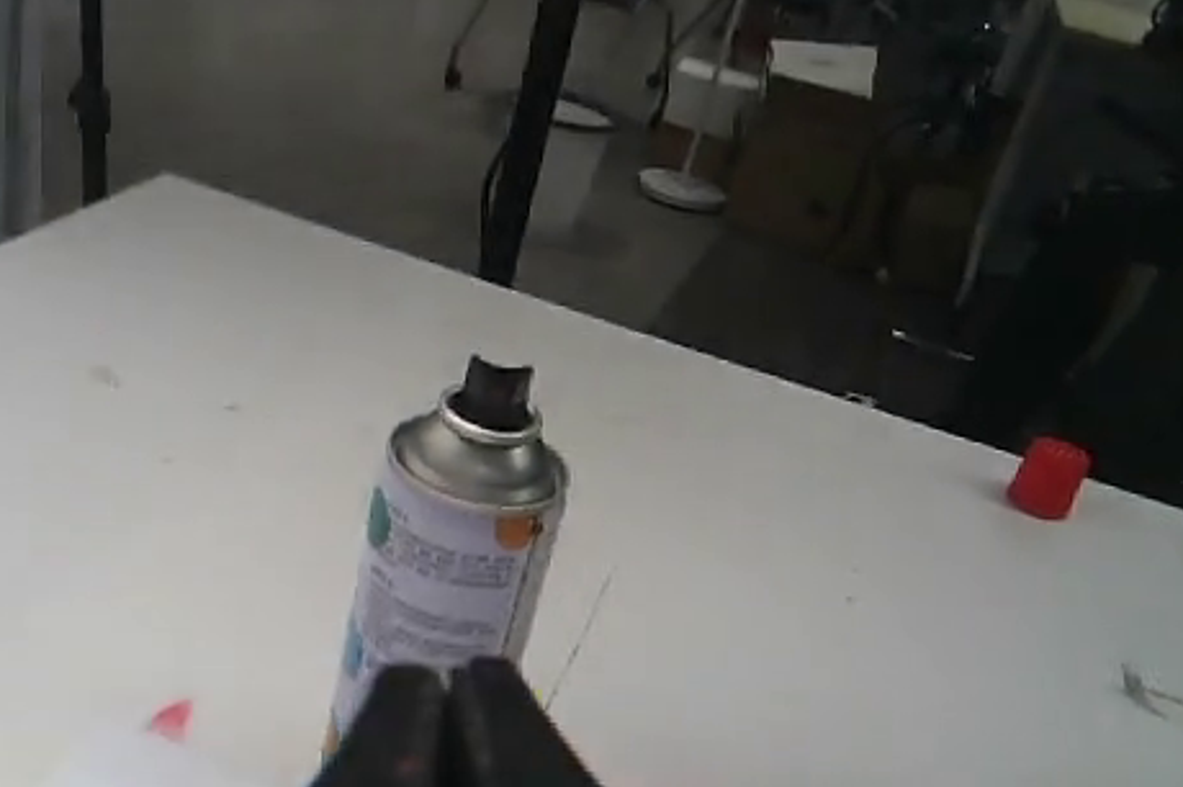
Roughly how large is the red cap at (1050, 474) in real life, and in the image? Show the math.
Physical size ≈ 4.6 cm
Edges: (1032, 516), (1066, 442)
Apparent size = √((1066 - 1032)² + (516 - 442)²) = 81 px
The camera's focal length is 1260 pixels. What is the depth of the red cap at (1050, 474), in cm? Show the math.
Depth = focal length · physical size / apparent size = 1260 · 4.6 / 81 = 71.6 cm
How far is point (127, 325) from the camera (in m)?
0.743
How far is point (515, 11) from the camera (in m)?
4.083
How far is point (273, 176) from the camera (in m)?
3.072
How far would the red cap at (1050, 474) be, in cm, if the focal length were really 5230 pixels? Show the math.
Depth = focal length · physical size / apparent size = 5230 · 4.6 / 81 = 297.0 cm
